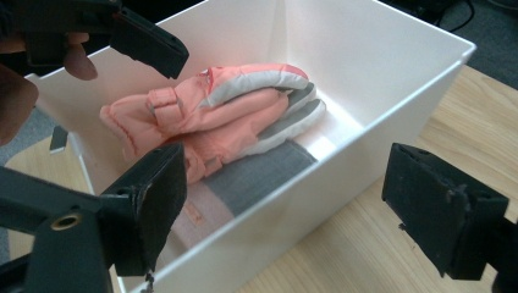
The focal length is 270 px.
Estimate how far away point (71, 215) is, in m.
0.061
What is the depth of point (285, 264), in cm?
25.4
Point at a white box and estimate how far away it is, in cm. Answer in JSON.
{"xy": [381, 61], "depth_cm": 24.9}
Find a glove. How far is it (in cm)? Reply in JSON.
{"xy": [194, 106], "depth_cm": 24.2}
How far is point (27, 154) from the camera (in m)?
0.371
